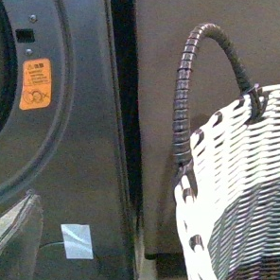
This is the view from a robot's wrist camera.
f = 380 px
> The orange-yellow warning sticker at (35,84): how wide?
The width of the orange-yellow warning sticker at (35,84) is 3 centimetres.
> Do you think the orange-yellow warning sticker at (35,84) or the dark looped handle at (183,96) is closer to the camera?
Looking at the orange-yellow warning sticker at (35,84) and the dark looped handle at (183,96), what sits nearer the lens is the dark looped handle.
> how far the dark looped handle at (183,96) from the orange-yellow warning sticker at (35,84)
The distance of the dark looped handle at (183,96) from the orange-yellow warning sticker at (35,84) is about 24 centimetres.
